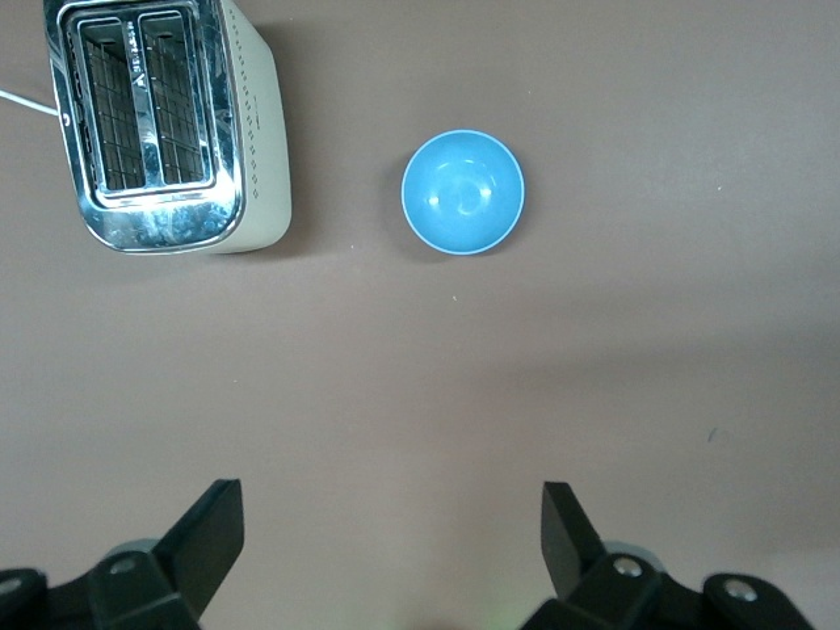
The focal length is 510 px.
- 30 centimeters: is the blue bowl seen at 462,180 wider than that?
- no
